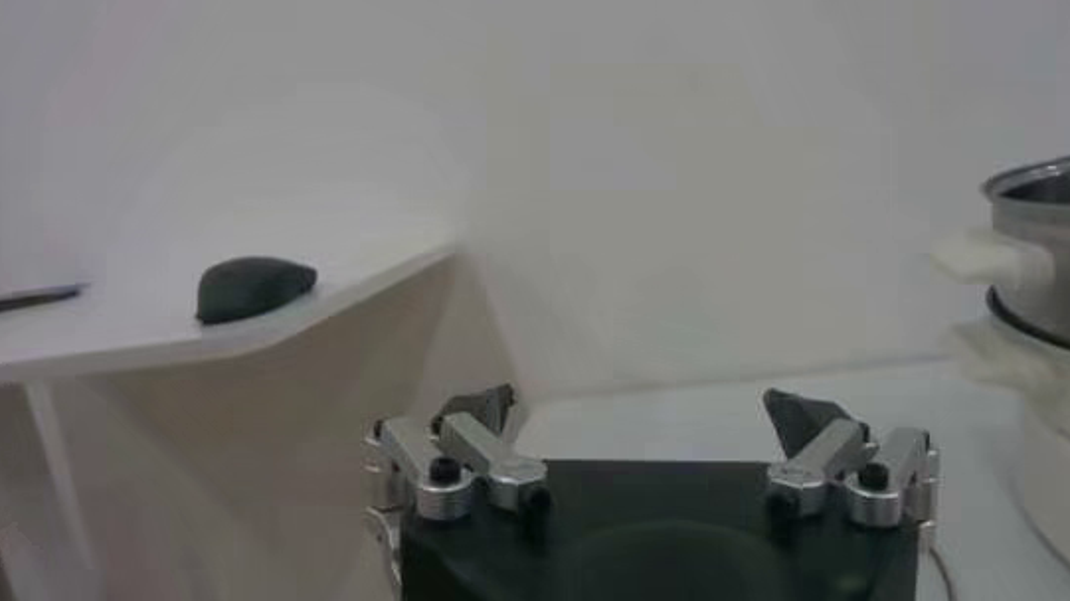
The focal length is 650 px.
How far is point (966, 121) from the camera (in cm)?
63.7
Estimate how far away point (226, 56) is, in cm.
76.7
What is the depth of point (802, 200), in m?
0.683
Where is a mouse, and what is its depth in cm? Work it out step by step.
Pixel: (250, 285)
Edge pixels: (198, 298), (315, 269)
Span in the image = √((315 - 198)² + (298 - 269)²) = 121 px
Actual span ≈ 9.5 cm
Distance from the camera = focal length × actual span / span in the image = 650 × 9.5 / 121 = 51.0 cm
